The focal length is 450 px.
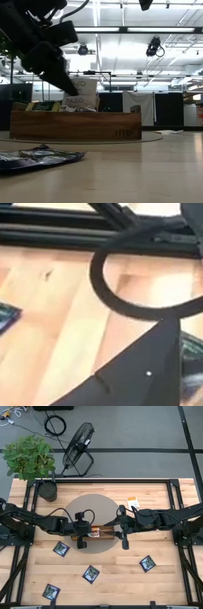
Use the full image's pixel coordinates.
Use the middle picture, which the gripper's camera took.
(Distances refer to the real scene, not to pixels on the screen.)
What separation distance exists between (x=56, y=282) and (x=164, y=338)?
0.50m

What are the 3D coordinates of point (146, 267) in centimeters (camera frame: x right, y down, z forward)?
(6.1, -4.9, 59.8)

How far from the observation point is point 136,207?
27.92 inches

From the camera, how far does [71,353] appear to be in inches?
19.57

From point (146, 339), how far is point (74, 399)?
27 mm

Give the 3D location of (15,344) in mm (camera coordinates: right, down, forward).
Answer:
(-86, 40, 515)

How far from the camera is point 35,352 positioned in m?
0.50

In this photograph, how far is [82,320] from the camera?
0.53m

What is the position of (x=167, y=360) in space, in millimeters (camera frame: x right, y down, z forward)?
(12, 10, 81)

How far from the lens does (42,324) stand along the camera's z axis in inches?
21.01

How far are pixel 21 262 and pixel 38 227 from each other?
0.224ft

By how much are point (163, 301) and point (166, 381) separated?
0.47 metres

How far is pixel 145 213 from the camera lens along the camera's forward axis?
2.270 feet

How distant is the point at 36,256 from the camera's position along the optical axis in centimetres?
63.2

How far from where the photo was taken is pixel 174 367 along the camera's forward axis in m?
0.09

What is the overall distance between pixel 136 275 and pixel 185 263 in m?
0.07

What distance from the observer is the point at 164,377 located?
0.08 meters
